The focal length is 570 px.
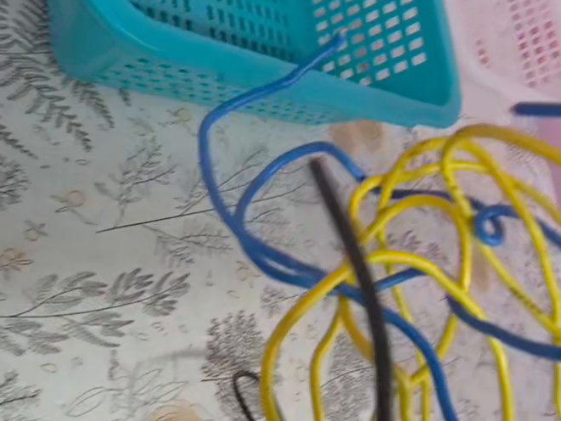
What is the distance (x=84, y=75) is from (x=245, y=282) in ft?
0.466

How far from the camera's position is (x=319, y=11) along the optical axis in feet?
1.424

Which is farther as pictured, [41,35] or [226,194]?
[226,194]

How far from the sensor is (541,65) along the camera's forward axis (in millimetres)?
581

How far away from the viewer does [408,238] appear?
47.4 centimetres

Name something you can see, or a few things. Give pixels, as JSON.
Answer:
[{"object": "black strand", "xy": [382, 353]}]

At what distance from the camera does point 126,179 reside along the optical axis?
12.28 inches

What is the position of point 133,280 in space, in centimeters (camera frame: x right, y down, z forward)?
(-7.6, 3.4, 30.1)

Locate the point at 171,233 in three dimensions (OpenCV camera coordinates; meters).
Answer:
(-0.060, 0.013, 0.322)

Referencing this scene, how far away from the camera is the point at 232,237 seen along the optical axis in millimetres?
351

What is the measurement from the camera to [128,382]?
0.286 metres

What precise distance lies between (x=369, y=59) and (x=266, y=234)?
14.1 cm

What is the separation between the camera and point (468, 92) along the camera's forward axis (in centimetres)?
50.3

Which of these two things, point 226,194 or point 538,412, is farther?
point 538,412

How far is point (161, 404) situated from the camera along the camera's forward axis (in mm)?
295

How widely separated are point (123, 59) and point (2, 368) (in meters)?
0.136

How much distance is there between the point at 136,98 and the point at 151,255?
0.085 m
